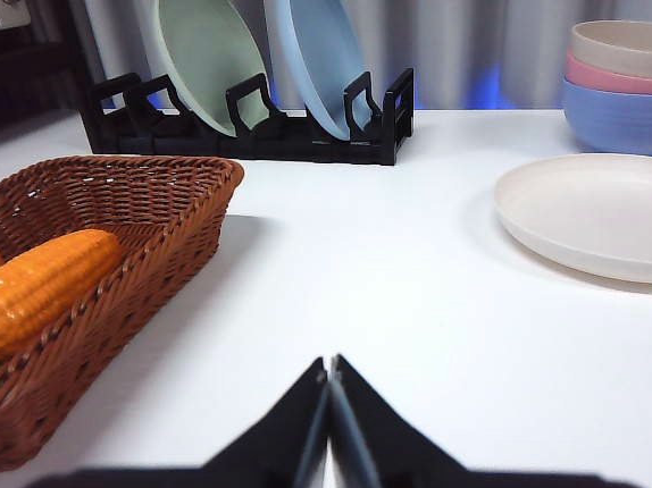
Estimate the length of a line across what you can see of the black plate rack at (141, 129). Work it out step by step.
True span ≈ 41.6 cm
Edges: (83, 121), (411, 117)
Span in the image = √((411 − 83)² + (121 − 117)²) = 328 px
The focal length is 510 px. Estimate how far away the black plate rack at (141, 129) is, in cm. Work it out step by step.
Distance from the camera = focal length × true span ÷ span in the image = 510 × 41.6 ÷ 328 = 64.7 cm
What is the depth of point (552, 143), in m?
0.589
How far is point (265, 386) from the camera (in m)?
0.287
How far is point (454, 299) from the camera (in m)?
0.345
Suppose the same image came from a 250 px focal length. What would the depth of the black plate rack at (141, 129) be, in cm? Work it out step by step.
Distance from the camera = focal length × true span ÷ span in the image = 250 × 41.6 ÷ 328 = 31.7 cm
